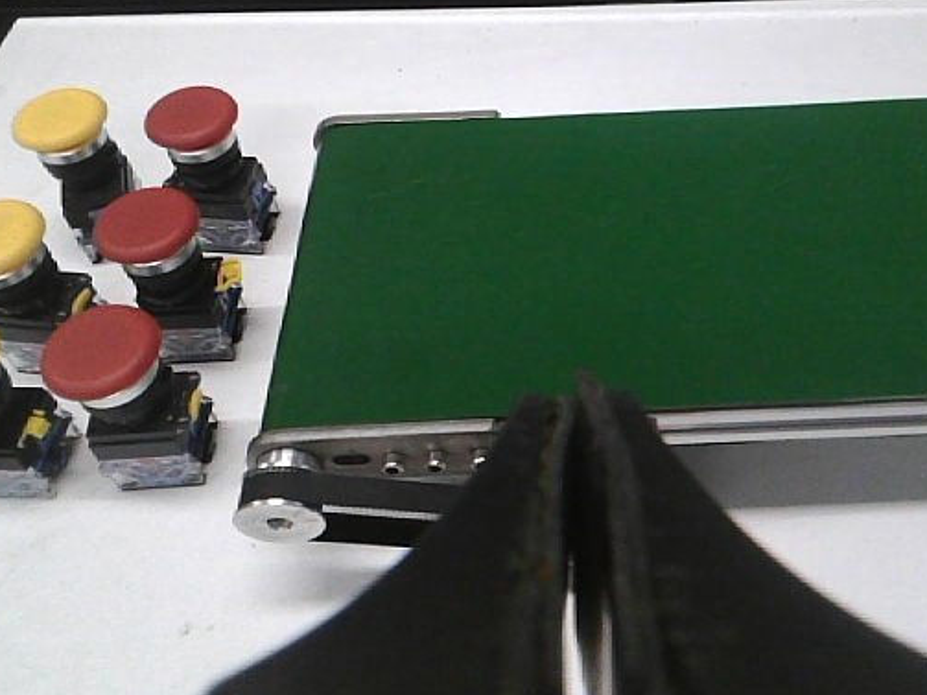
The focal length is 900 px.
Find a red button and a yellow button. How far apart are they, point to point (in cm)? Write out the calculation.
Red button: pixel (188, 120), depth ≈ 38.4 cm
Yellow button: pixel (61, 120), depth ≈ 38.4 cm
Gap across the image ≈ 5.3 cm
Depth gap = 38.4 - 38.4 = 0.0 cm
Total distance = sqrt(gap across the image^2 + depth gap^2) = sqrt(5.3^2 + 0.0^2) = 5.3 cm
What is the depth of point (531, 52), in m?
0.539
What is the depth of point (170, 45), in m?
0.546
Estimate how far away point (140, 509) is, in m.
0.348
